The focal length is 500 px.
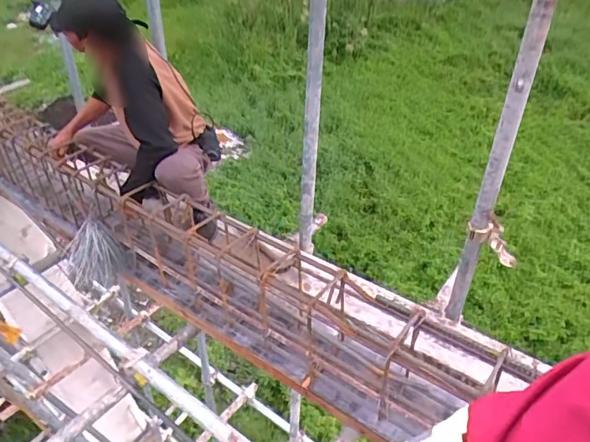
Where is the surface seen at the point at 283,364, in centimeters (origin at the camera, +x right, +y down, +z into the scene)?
(-3.0, 37.2, 129.1)

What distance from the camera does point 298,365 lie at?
4.176 feet

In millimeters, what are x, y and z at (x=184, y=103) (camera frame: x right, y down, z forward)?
(-324, -345, 1463)

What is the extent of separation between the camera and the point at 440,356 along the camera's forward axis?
1303mm

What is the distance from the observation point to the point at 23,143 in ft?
5.274

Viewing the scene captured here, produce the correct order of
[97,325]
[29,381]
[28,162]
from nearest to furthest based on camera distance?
[97,325], [28,162], [29,381]

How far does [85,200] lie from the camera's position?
158.1 centimetres

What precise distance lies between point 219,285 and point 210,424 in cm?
39.9

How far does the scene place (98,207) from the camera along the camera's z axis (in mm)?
1609

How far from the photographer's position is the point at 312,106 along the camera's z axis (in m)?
1.316

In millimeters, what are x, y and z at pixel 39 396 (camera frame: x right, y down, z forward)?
(-1160, 795, 2252)

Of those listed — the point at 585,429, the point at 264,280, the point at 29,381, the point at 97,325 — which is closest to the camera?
the point at 585,429

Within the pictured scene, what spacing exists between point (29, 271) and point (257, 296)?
0.717m

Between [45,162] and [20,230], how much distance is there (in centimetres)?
77.5

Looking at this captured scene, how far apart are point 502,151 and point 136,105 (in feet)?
3.127

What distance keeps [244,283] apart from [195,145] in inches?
18.25

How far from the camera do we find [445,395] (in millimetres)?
1186

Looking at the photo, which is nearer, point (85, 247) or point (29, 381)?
point (85, 247)

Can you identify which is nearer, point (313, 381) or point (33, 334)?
point (313, 381)

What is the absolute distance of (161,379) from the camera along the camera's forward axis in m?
1.263

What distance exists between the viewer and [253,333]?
1.339 meters

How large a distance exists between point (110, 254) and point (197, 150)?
405 mm

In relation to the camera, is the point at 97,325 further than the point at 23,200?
No
